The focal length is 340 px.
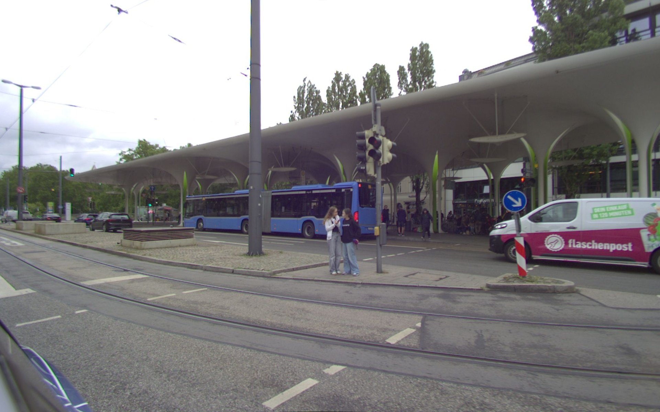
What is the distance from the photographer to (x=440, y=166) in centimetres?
2531

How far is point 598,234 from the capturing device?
8877 mm

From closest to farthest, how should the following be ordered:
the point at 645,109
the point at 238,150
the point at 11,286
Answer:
the point at 11,286 → the point at 645,109 → the point at 238,150

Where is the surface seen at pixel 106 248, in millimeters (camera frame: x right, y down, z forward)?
(-8677, 1693, 13598)

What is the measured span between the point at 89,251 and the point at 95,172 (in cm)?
3293

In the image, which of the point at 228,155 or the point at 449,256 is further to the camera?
the point at 228,155

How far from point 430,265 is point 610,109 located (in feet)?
36.7

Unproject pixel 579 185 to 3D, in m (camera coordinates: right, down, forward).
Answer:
(24.94, -1.82, 33.58)

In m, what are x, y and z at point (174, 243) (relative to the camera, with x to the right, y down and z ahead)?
(-5.78, 1.45, 13.16)

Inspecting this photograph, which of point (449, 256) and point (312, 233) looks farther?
point (312, 233)

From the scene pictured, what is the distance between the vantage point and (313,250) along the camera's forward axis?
13.7 meters

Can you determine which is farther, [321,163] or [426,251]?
[321,163]

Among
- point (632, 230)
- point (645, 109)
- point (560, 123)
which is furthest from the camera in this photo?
point (560, 123)

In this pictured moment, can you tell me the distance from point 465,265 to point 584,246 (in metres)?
3.01

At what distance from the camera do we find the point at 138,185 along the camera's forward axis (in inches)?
1892

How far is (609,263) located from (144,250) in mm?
14205

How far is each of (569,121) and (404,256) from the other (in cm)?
1342

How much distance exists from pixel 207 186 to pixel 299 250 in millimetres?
35544

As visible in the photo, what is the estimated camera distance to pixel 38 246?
54.9ft

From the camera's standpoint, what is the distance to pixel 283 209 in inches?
822

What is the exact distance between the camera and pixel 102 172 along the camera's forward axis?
39.7 m

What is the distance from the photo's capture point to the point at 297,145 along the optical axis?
24.2 meters

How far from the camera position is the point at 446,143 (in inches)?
929
